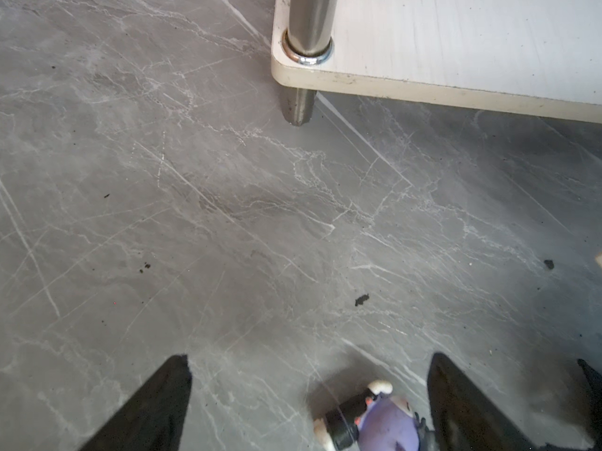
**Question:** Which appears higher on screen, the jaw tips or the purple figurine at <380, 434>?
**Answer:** the jaw tips

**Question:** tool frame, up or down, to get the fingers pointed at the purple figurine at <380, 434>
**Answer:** down

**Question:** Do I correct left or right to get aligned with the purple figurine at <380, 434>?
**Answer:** right

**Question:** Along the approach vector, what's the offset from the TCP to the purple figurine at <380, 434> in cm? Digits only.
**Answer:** 2.5

